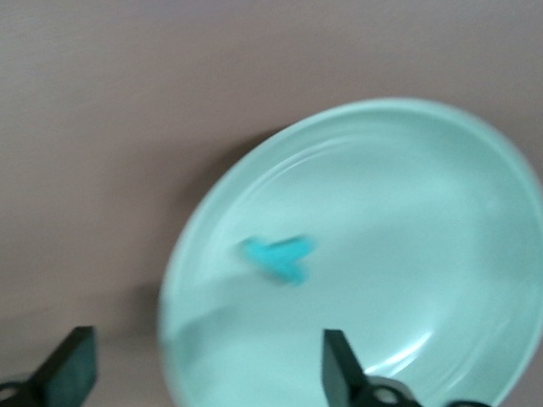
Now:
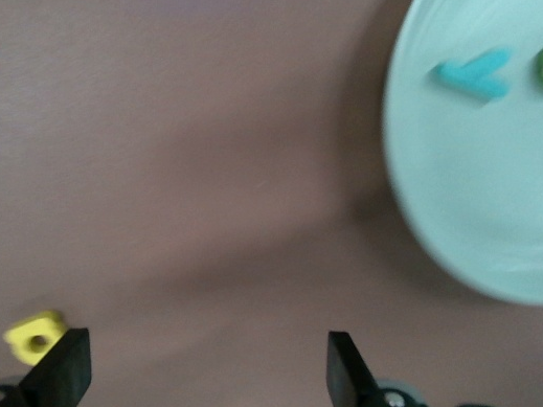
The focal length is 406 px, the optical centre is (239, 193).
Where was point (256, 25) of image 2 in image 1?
[74, 160]
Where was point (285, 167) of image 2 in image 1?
[77, 298]
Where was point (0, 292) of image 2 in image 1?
out of view
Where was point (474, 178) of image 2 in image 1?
[261, 348]
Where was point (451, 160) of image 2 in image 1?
[241, 328]
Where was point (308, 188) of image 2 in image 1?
[97, 323]
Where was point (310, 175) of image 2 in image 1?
[101, 310]
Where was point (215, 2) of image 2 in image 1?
[34, 128]
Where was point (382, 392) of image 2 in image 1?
on the gripper
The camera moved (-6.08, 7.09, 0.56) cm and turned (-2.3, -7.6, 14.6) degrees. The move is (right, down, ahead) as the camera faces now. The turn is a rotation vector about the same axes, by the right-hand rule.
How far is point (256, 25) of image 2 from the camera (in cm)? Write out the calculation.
In image 1: (74, 160)
Lens distortion: small
Without the rotation = (74, 160) rotated by (2.3, 7.6, -14.6) degrees = (128, 180)
Parallax in y = 180 - 25 = 155 px
Pixels from centre = 180 - 193 = -13 px
Depth = (focal length · move down - pixels from centre · move ahead) / parallax = (406 · 7.09 - (-13) · 0.56) / 155 = (2878.54 - (-7.28)) / 155 = 2885.82 / 155 = 18.6 cm
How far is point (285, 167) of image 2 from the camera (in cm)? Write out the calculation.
In image 1: (77, 298)
Lens distortion: small
Without the rotation = (77, 298) rotated by (2.3, 7.6, -14.6) degrees = (165, 306)
Parallax in y = 306 - 167 = 139 px
Pixels from centre = 306 - 193 = 113 px
Depth = (focal length · move down - pixels from centre · move ahead) / parallax = (406 · 7.09 - 113 · 0.56) / 139 = (2878.54 - 63.28) / 139 = 2815.26 / 139 = 20.3 cm
